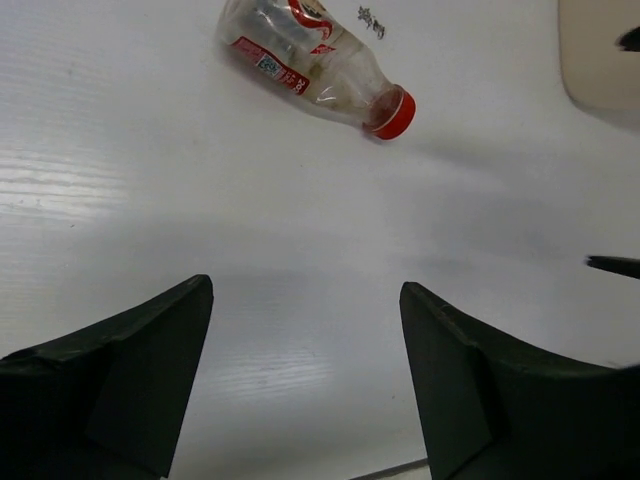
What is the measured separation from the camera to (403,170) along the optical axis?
342mm

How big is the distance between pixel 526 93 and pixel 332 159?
0.256 m

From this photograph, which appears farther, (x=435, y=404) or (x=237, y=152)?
(x=237, y=152)

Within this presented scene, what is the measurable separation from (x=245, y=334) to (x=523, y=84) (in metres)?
0.380

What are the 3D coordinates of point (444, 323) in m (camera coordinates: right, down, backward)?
(0.031, 0.020, -0.098)

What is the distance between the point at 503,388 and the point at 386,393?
0.986ft

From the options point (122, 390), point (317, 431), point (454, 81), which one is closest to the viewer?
point (122, 390)

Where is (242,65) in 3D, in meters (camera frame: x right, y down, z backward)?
(-0.054, -0.123, -0.270)

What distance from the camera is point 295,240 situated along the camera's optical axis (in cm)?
29.6

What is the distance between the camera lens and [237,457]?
28.2 cm

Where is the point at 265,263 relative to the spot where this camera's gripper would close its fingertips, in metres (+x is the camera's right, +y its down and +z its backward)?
(-0.033, -0.002, -0.136)

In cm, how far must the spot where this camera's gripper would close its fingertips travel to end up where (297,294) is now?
15.1

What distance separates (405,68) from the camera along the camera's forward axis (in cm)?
33.8

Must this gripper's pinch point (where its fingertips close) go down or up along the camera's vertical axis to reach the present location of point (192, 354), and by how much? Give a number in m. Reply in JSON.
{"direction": "down", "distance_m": 0.020}

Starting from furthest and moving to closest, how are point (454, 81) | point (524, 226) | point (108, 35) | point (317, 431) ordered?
point (524, 226), point (454, 81), point (317, 431), point (108, 35)

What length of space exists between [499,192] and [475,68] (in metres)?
0.125

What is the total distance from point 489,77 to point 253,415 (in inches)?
14.88

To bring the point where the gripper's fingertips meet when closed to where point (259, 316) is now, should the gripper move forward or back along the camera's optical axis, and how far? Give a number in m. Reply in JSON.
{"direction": "forward", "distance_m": 0.136}

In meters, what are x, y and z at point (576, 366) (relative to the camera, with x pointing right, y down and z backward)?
(0.045, 0.022, -0.069)

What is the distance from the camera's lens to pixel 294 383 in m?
0.301

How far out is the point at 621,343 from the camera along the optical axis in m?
0.540

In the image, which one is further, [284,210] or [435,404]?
[284,210]

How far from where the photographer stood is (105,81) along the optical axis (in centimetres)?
23.2

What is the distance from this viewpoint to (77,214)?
0.748ft

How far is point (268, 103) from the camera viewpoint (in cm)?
28.1

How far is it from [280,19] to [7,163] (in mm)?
171

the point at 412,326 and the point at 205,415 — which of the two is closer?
the point at 412,326
